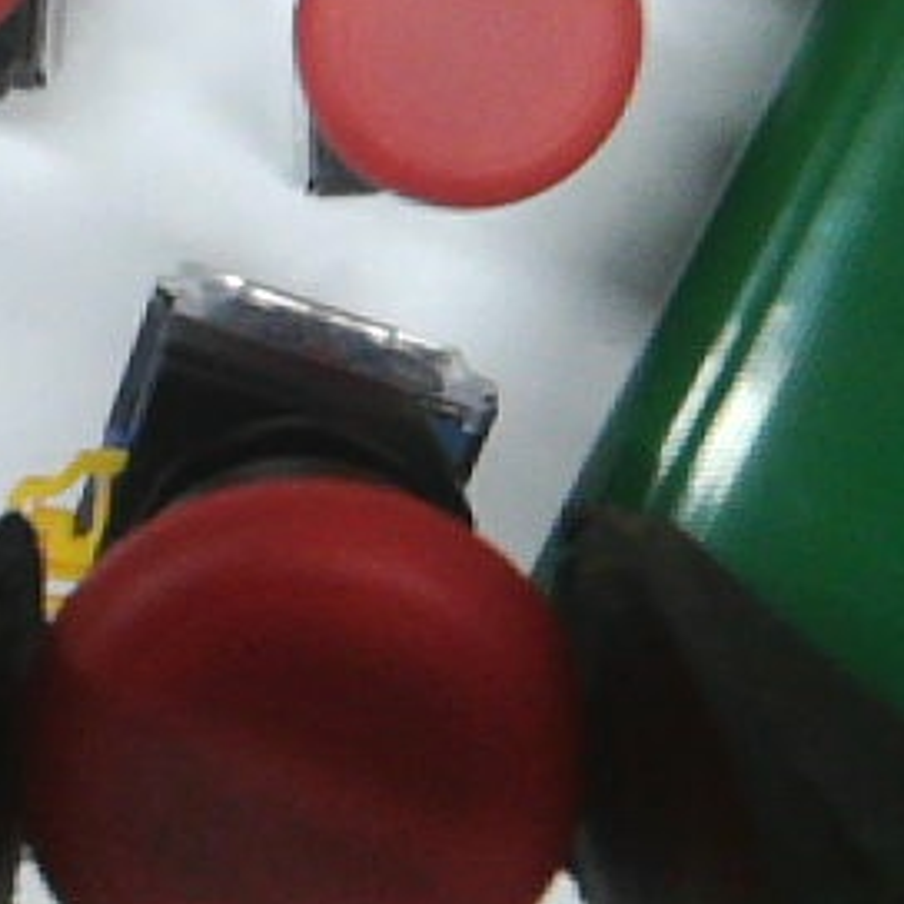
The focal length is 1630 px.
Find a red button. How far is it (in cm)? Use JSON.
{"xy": [304, 736], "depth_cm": 11.2}
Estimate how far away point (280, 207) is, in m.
0.252
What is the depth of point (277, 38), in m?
0.250
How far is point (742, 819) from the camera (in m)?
0.088
